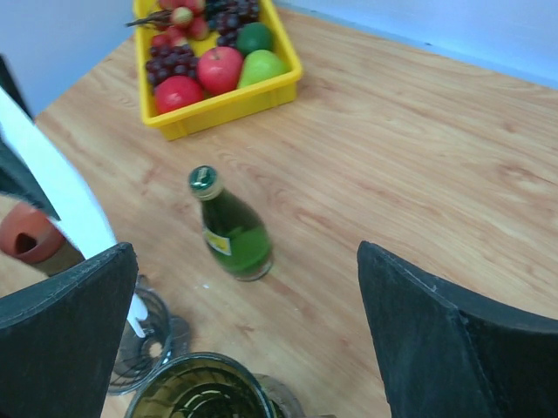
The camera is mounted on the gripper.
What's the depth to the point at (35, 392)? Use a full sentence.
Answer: From where the picture was taken, the point at (35, 392) is about 76 mm away.
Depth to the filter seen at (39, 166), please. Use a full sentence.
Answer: The photo places the filter seen at (39, 166) at a depth of 164 mm.
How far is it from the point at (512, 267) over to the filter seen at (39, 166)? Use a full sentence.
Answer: From the point at (512, 267) to the filter seen at (39, 166) it is 453 mm.
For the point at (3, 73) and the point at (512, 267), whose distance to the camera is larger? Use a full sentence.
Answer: Between the point at (3, 73) and the point at (512, 267), the greater distance from the camera belongs to the point at (512, 267).
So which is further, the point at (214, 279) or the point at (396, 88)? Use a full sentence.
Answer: Of the point at (214, 279) and the point at (396, 88), the one sitting further away is the point at (396, 88).
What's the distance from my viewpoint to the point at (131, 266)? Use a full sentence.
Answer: The distance from the camera to the point at (131, 266) is 141 mm.
